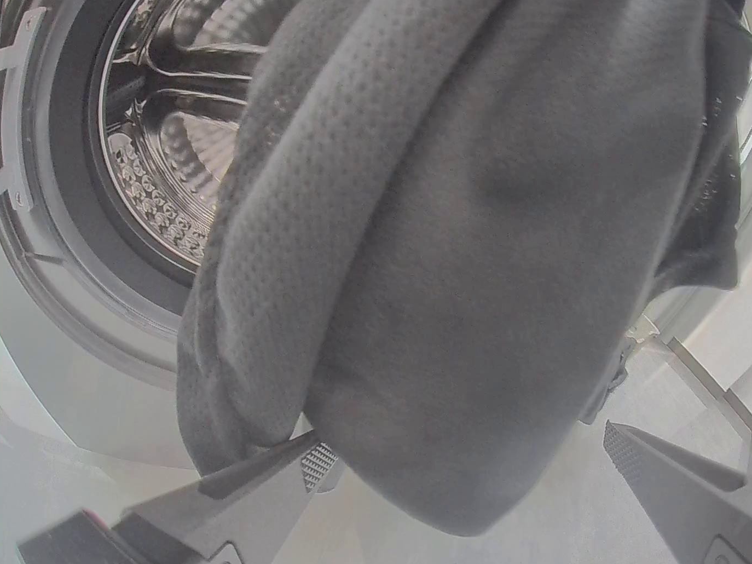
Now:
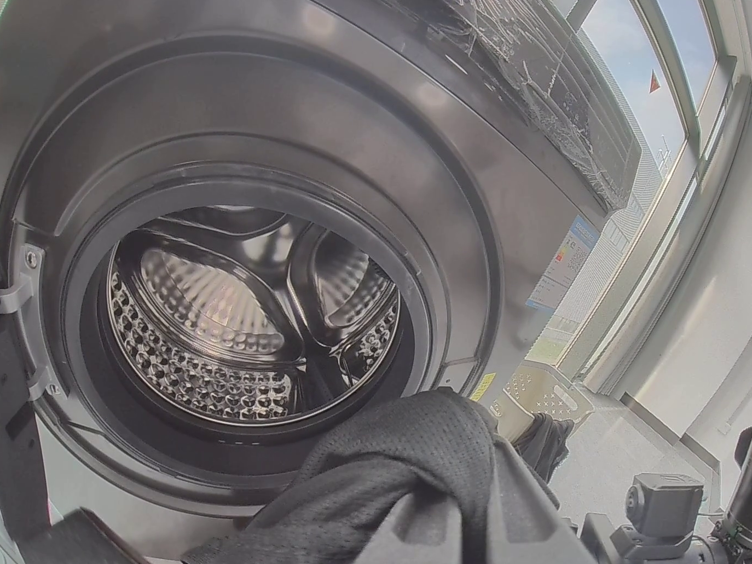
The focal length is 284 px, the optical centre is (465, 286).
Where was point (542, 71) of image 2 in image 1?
out of view
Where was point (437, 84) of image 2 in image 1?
out of view
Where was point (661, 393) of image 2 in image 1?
[711, 341]
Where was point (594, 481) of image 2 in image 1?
[641, 419]
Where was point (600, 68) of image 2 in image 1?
out of view
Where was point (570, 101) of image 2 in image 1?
out of view
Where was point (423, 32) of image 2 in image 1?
out of view
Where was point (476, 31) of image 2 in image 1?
out of view
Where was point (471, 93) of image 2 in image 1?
out of view
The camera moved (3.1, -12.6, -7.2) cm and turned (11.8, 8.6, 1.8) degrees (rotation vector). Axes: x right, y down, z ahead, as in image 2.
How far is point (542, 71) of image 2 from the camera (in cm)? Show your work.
Same point in image 1: out of view, so can't triangulate
Depth by eye ≈ 17.6 cm
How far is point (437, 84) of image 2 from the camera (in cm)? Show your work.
Same point in image 1: out of view, so can't triangulate
Depth by eye ≈ 15.2 cm
